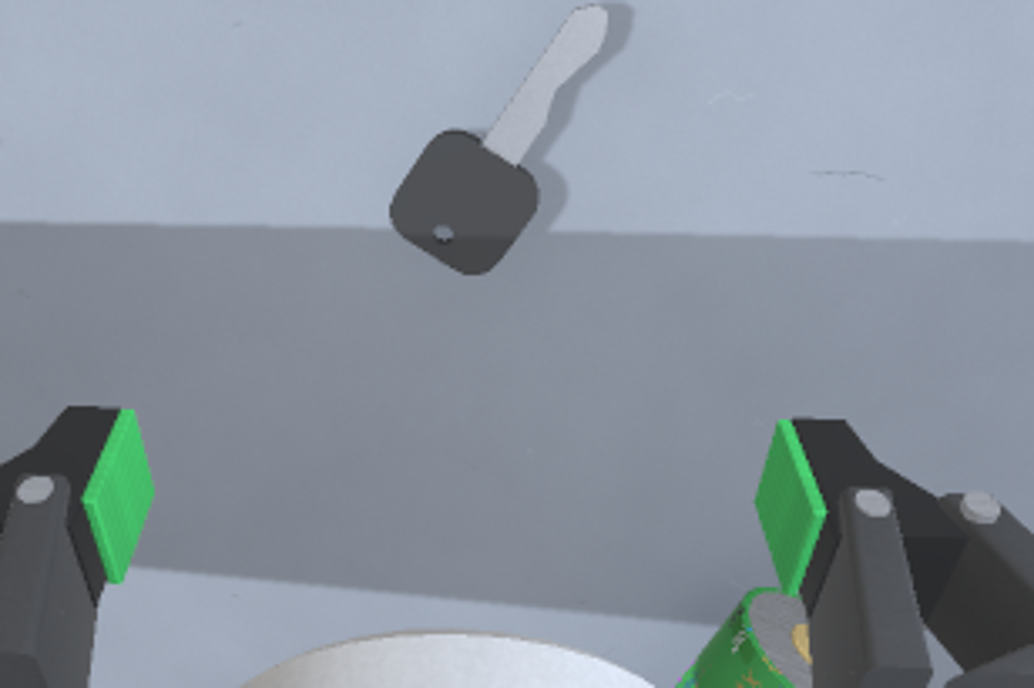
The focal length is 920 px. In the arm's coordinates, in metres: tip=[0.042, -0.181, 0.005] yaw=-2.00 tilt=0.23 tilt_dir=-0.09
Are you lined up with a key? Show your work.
Key: pixel (488, 169)
Spot straight below the gripper: (472, 343)
Offset right in the image ≈ 0.003 m
Offset up in the image ≈ 0.037 m
Image right, in the arm's axes = (cos(yaw), sin(yaw)) = (cos(-2.00), sin(-2.00)) = (-0.416, -0.909)
Image up, in the arm's axes = (-sin(yaw), cos(yaw)) = (0.909, -0.416)
Move = offset right × image right + offset up × image up = 0.003 × (-0.416, -0.909) + 0.037 × (0.909, -0.416) = (0.032, -0.018) m
New position = tip + move = (0.042, -0.181) + (0.032, -0.018) = (0.074, -0.199) m
Length of the move = √(0.032² + (-0.018)²) = 0.037 m
Lined up (within 0.02 m)? 0.037 ≥ 0.02, so no
